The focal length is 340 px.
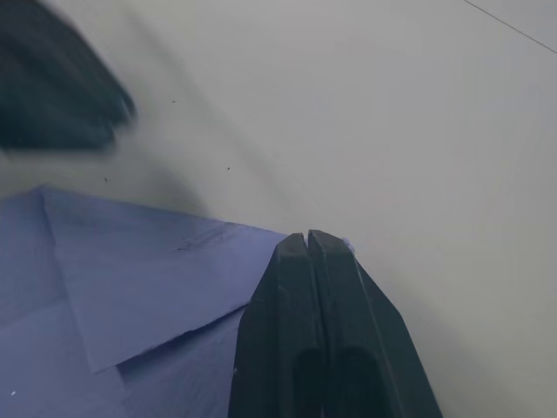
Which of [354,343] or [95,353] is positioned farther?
[95,353]

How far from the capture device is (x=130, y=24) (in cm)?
18.7

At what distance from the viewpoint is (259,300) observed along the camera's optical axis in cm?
6.9

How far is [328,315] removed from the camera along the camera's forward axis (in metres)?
0.063

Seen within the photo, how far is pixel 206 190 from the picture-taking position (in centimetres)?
12.5

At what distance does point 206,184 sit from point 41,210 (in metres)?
0.054

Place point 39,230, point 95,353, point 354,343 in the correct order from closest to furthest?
point 354,343
point 95,353
point 39,230

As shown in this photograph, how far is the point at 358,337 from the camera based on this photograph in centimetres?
5.9

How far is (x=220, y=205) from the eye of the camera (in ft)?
0.400

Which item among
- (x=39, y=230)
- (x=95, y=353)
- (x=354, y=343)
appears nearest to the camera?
(x=354, y=343)

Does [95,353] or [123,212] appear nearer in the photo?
[95,353]

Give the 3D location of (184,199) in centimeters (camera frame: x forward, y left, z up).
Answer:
(12.1, 3.3, 0.2)

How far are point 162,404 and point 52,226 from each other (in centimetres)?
6.7

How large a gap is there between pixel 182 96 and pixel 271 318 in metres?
0.123

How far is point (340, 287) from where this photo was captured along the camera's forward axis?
68mm

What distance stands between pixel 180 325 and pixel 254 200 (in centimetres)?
5.3

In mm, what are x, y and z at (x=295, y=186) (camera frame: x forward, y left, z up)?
(133, -7, 8)

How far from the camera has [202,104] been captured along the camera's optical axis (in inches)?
6.02

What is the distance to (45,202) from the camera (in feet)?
0.364

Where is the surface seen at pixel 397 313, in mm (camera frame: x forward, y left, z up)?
(67, -23, -21)

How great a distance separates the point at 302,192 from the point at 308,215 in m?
0.011

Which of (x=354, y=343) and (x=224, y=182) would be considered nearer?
(x=354, y=343)
